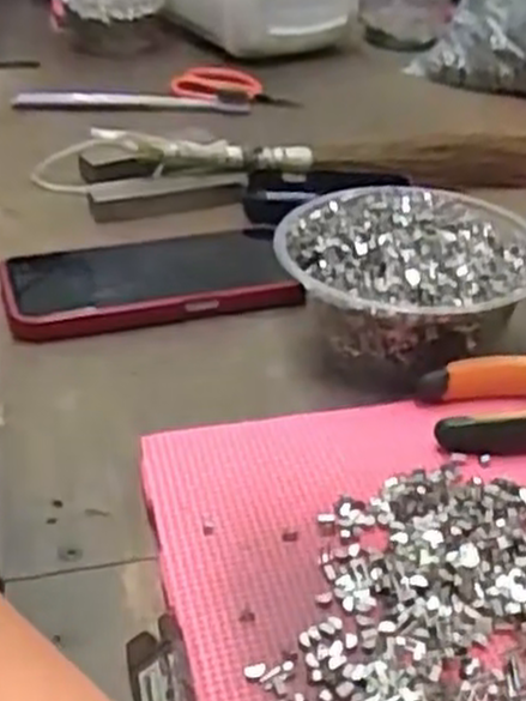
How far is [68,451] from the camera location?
0.44 metres

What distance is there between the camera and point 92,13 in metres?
0.95

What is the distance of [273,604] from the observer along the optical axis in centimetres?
33.5

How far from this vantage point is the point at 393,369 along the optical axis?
0.47m

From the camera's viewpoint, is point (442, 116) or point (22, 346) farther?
point (442, 116)

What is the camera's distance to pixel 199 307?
53.9 cm

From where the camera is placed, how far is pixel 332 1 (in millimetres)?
941

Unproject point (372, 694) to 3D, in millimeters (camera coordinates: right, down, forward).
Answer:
(36, 114, 298)

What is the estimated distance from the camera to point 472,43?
897 mm

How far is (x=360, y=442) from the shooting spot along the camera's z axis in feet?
1.37

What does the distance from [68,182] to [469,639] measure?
18.47 inches

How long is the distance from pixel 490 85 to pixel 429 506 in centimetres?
60.8

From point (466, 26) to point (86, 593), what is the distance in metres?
0.71

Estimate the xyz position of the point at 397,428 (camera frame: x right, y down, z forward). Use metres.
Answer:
(0.062, 0.036, 0.429)

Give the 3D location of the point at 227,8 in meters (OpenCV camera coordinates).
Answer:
(-0.028, -0.297, 0.913)

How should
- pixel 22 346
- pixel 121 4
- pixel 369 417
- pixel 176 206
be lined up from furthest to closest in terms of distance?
1. pixel 121 4
2. pixel 176 206
3. pixel 22 346
4. pixel 369 417

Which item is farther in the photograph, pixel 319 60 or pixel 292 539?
pixel 319 60

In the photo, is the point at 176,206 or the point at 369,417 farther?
the point at 176,206

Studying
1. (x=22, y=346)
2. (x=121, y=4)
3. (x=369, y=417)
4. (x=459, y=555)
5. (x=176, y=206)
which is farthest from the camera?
(x=121, y=4)

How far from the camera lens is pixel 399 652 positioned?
31.3 centimetres

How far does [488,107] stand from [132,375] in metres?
0.55

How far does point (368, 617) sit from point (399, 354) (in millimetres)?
166

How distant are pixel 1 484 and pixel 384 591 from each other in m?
0.18
